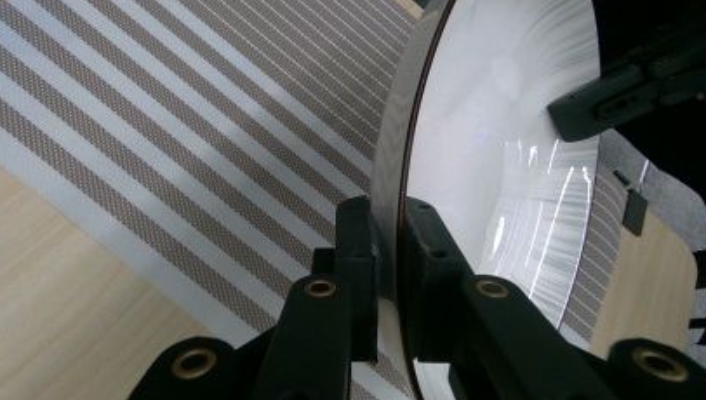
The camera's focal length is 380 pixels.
the point at (159, 140) camera depth - 227 mm.
the point at (560, 89) camera depth - 197 mm.
the point at (508, 322) camera depth - 60 mm.
the point at (75, 348) camera depth - 179 mm.
the point at (171, 89) camera depth - 240 mm.
the point at (193, 280) camera depth - 206 mm.
